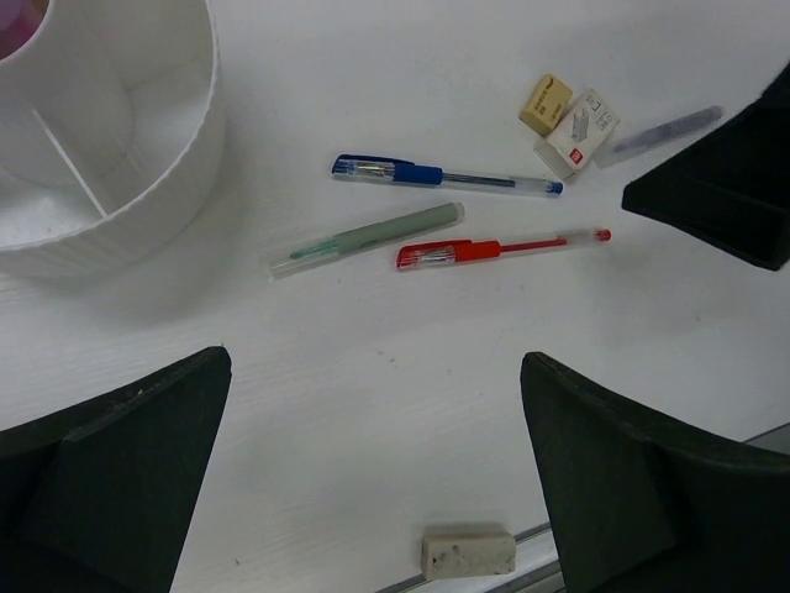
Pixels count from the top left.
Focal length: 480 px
(1) Determine the physical width of the yellow eraser at (541, 114). Reply in plain English.
Solution: That'd be about 2.2cm.
